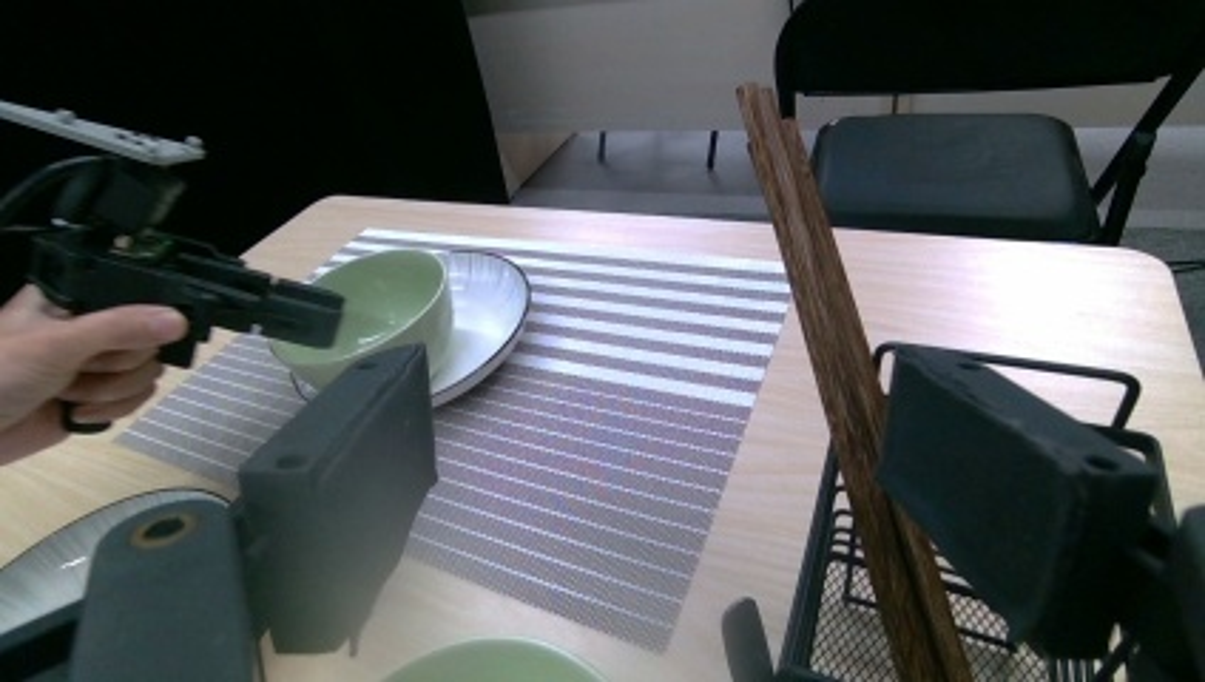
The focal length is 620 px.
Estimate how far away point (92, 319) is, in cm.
28.8
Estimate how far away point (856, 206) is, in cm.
90.8
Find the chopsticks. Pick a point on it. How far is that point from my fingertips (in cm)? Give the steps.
Where the fingertips would meet: at (650, 374), depth ≈ 11.2 cm
Chopsticks: at (836, 370), depth ≈ 17.8 cm
Ahead = object depth − fingertip depth = 17.8 − 11.2 = 6.6 cm
Right of the fingertips ≈ 5.9 cm
Down from the fingertips ≈ 0.3 cm
Total distance = √(ahead² + right² + down²) = √(6.6² + 5.9² + 0.3²) = 8.9 cm
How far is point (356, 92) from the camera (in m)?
1.559
